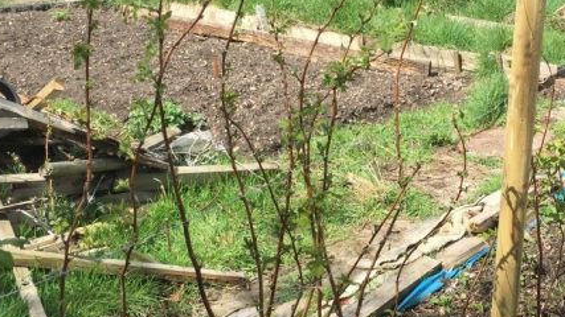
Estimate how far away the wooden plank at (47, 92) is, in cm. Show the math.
Edges: (28, 107), (61, 82)
Real size ≈ 35.5 cm
Apparent size = √((61 − 28)² + (107 − 82)²) = 41 px
Focal length ≈ 790 px
Distance = focal length × real size / apparent size = 790 × 35.5 / 41 = 684.0 cm
